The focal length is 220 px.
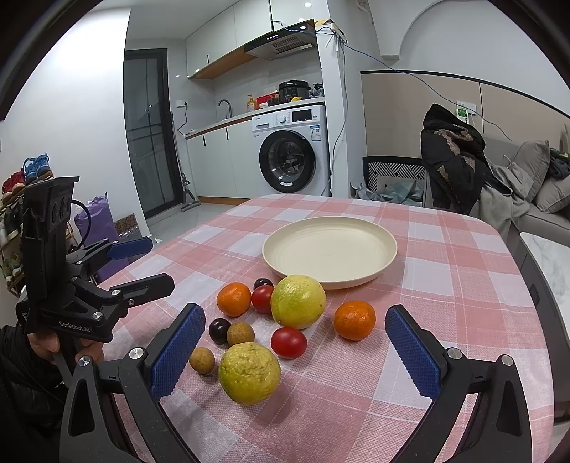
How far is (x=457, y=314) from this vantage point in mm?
200

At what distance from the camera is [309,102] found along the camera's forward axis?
1.389 m

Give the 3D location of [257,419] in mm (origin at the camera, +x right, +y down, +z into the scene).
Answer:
(-30, 140, 134)

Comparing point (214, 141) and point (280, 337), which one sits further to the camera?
point (214, 141)

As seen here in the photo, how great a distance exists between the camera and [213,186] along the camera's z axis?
8.117ft

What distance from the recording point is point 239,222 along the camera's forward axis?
1.756 ft

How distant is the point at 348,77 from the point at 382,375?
75.77 inches

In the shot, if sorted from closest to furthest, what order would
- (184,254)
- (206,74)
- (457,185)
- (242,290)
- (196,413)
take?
(196,413), (242,290), (184,254), (457,185), (206,74)

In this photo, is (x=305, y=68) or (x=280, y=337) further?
(x=305, y=68)

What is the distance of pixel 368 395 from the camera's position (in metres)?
0.145

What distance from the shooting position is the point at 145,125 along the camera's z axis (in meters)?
1.859

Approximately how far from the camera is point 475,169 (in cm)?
79.9

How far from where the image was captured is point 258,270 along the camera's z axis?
33.5 cm

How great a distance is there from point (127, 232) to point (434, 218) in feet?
6.295

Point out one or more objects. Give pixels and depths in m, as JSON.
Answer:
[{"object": "bare cream plate", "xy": [330, 249], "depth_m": 0.360}, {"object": "checked tablecloth", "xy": [463, 285], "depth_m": 0.239}, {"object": "fruits", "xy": [285, 321], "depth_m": 0.200}]

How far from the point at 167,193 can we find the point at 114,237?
4.986 feet

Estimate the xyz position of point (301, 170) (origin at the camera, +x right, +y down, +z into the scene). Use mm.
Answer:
(58, -624, 1718)

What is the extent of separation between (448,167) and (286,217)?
94.3 cm
